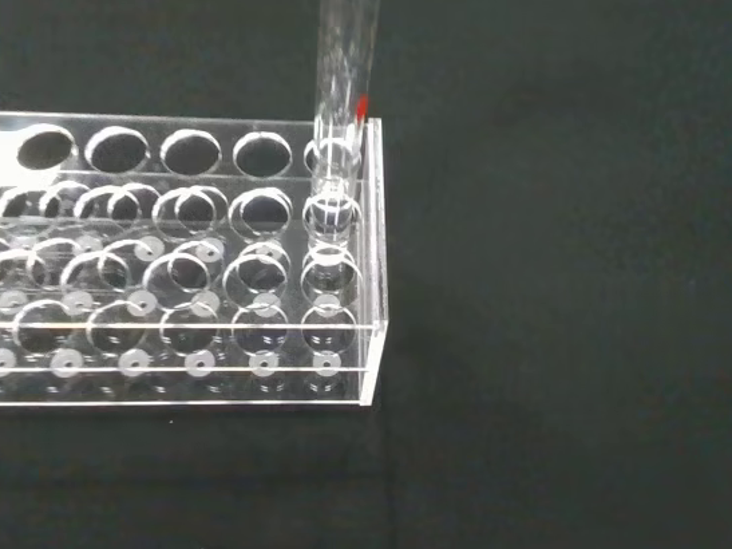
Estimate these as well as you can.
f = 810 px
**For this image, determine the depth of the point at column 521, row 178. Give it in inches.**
It's about 14.5 inches away.

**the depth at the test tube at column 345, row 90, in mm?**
About 241 millimetres from the camera.

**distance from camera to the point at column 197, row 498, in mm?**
Around 290 millimetres.

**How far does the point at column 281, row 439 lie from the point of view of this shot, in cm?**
Roughly 30.3 centimetres from the viewpoint.

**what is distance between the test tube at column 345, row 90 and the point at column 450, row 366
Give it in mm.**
About 128 millimetres apart.

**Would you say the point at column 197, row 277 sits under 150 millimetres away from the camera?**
no

